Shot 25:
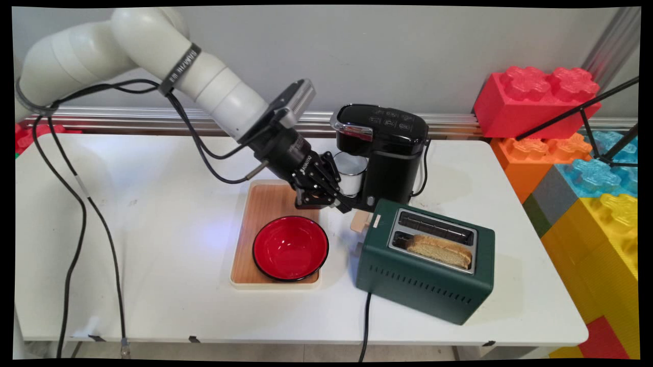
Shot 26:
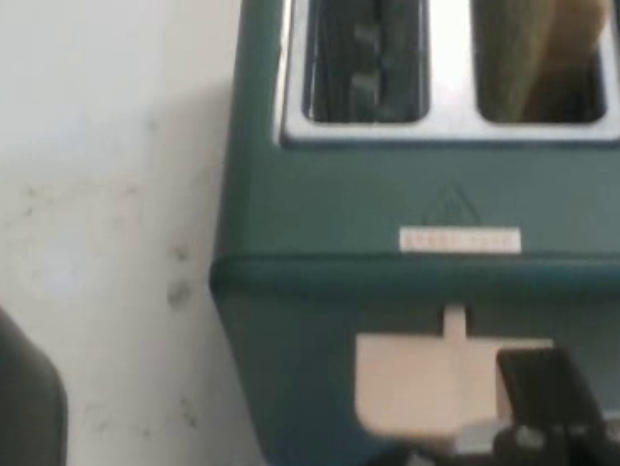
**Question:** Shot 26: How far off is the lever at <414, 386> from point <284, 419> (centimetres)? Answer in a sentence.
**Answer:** That's roughly 8.8 cm.

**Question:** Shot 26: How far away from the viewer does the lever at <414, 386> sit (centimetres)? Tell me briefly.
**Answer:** About 25.4 cm from the camera.

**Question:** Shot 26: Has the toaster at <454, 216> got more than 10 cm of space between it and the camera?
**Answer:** yes

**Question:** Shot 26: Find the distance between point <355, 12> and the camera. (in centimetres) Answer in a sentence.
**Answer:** The depth is 39.8 cm.

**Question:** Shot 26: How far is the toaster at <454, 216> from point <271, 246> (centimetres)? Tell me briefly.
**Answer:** Just about 4.7 cm.

